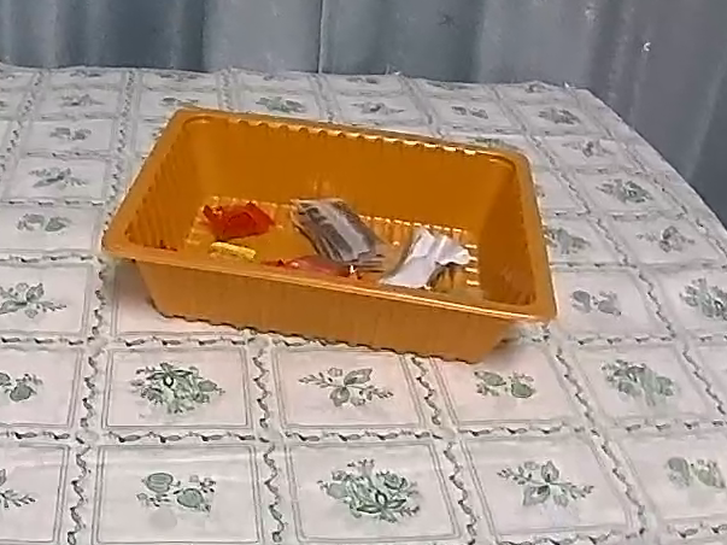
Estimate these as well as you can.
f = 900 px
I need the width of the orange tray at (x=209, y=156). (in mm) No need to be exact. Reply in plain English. The real width of the orange tray at (x=209, y=156) is roughly 276 millimeters.
